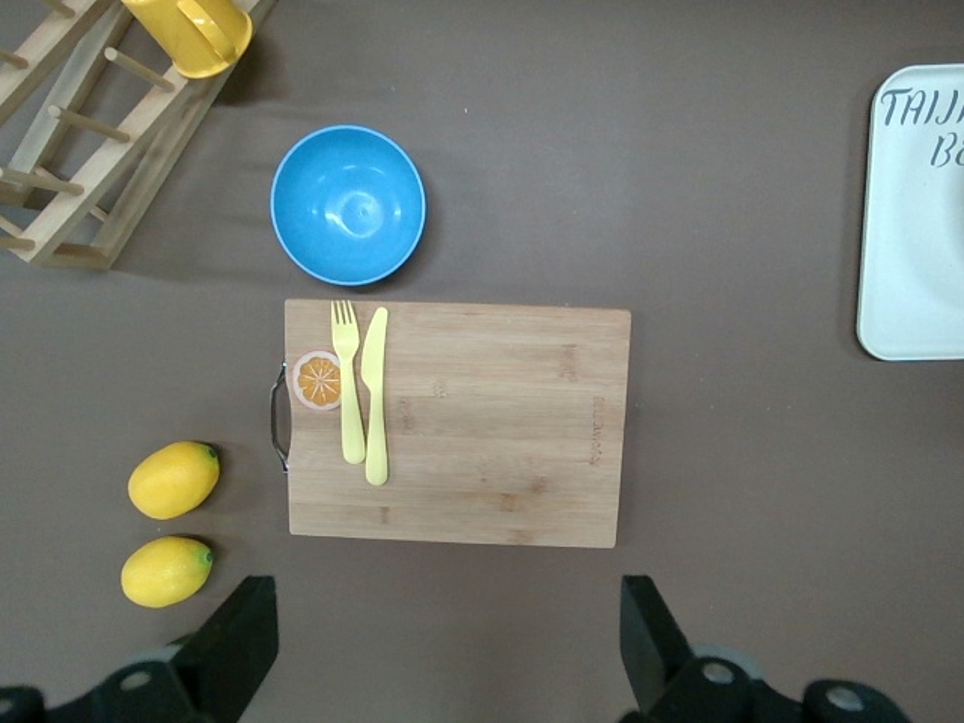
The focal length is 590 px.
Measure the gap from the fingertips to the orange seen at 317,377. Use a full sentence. Measured at the fingertips, my distance to the orange seen at 317,377 is 42.7 centimetres.
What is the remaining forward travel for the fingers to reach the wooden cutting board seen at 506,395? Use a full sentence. The remaining forward travel before the fingers are even with the wooden cutting board is 39.8 centimetres.
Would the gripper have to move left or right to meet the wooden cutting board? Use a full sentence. With the gripper as reference, the wooden cutting board sits to the right.
